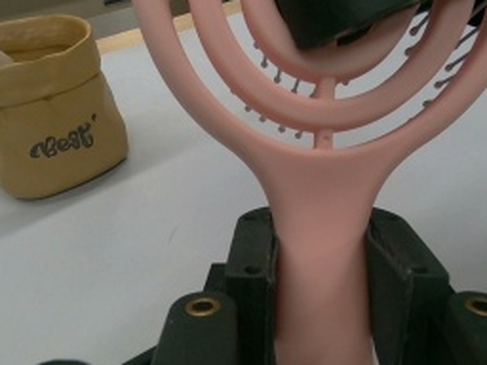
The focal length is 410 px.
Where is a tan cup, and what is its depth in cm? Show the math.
Position in the image: (42, 118)
Edge pixels: (6, 24), (65, 189)
Apparent span = √((65 - 6)² + (189 - 24)²) = 175 px
True span ≈ 9.9 cm
Depth = focal length × true span / apparent span = 410 × 9.9 / 175 = 23.2 cm
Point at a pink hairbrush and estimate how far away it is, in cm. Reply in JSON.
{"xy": [322, 179], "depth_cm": 8.1}
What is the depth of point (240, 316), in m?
0.075
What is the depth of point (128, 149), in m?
0.265
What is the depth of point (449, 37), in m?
0.074
